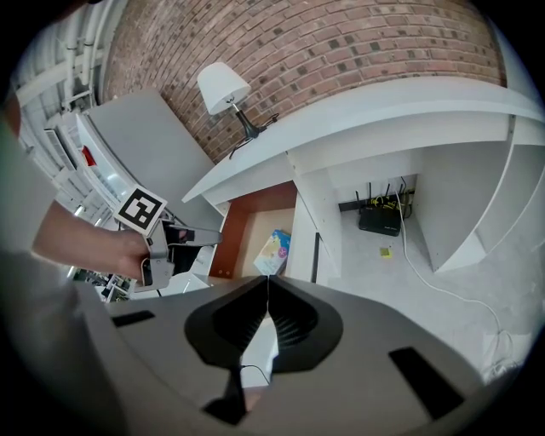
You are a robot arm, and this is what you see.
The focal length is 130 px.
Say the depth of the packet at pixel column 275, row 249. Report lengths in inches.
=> It's about 14.5 in away.
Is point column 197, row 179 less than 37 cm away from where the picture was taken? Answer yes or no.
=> no
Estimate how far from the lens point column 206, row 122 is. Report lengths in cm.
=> Its depth is about 71.8 cm.
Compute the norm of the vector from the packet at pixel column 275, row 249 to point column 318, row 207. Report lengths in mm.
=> Just about 177 mm.
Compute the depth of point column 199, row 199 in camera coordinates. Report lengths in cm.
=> Roughly 77.1 cm.
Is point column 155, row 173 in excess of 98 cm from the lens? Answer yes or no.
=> no
